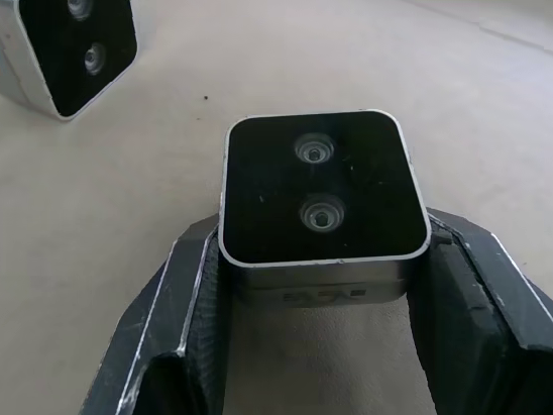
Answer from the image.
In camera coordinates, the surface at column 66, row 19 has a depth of 5 inches.
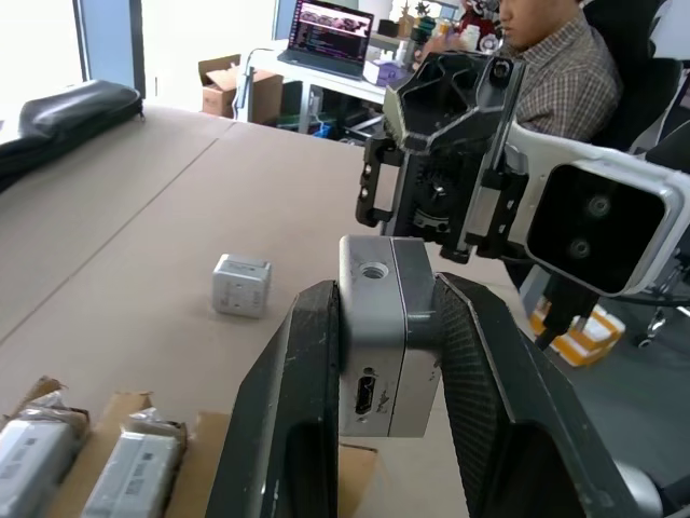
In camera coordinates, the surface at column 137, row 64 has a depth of 48 inches.
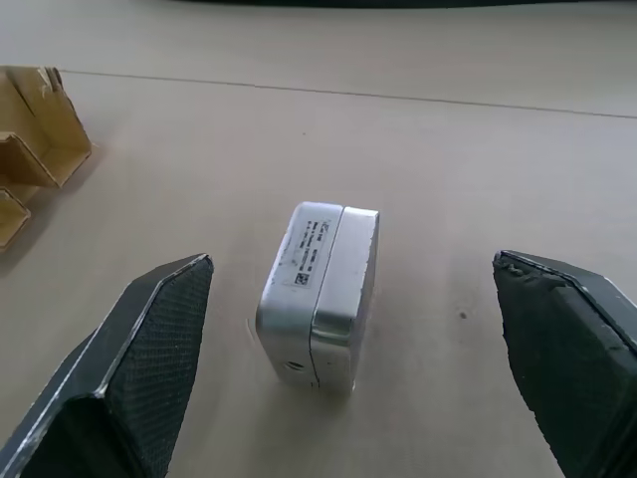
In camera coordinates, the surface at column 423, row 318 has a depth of 5 inches.
